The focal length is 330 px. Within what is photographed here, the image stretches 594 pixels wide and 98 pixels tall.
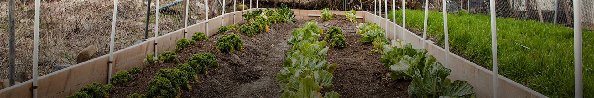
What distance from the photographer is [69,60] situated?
14.0 ft

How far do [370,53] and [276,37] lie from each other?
8.84 ft

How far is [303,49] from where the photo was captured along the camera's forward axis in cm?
371

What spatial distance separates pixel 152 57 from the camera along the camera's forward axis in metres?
3.41

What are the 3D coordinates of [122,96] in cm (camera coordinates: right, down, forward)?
(-135, 37, 259)

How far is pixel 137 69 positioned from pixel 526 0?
752 cm

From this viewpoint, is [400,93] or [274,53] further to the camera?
[274,53]

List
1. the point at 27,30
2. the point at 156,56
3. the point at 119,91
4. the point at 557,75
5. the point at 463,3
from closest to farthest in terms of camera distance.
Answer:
1. the point at 557,75
2. the point at 119,91
3. the point at 156,56
4. the point at 27,30
5. the point at 463,3

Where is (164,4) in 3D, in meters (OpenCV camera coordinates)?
(-2.32, -0.77, 5.84)

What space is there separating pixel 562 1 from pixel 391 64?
5.26m

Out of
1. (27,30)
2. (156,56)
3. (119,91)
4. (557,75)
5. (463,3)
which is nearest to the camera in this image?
(557,75)

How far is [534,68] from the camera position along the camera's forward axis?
2.48 m

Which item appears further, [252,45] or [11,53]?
[252,45]

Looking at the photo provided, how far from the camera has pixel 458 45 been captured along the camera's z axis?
3.73m

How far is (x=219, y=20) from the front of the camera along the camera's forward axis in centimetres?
655

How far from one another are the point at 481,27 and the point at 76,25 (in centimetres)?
548

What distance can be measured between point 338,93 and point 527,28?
129 inches

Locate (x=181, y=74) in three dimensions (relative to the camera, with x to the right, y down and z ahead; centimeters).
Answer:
(-95, 21, 274)

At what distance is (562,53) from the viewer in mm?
2752

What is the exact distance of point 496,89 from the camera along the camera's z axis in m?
1.91

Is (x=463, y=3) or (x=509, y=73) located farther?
(x=463, y=3)

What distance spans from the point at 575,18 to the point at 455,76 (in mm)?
1507

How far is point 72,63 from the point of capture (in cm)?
407
